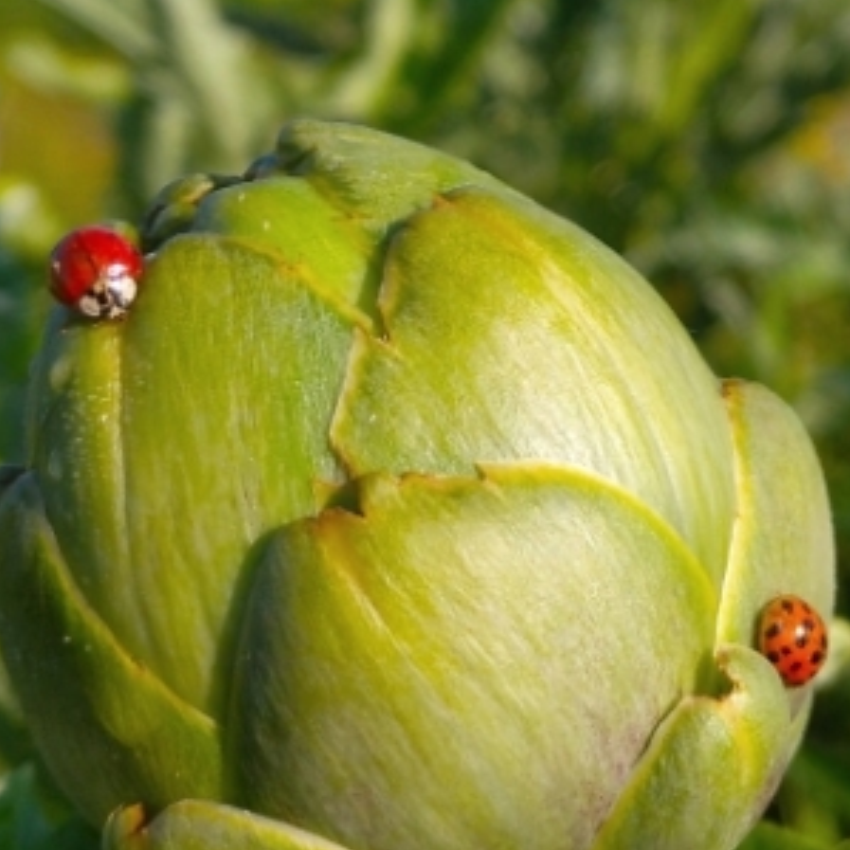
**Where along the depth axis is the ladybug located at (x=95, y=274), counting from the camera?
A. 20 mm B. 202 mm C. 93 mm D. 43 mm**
B

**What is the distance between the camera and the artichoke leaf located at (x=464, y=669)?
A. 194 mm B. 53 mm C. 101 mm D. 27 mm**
A

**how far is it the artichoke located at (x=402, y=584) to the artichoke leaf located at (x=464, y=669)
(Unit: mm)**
8 mm.

